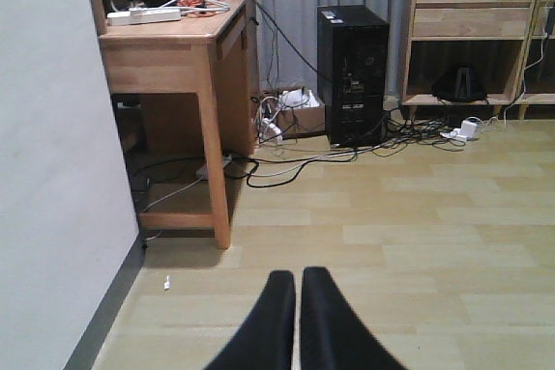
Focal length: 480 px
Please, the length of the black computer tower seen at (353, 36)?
Roughly 0.70 meters.

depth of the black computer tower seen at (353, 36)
2.09 meters from the camera.

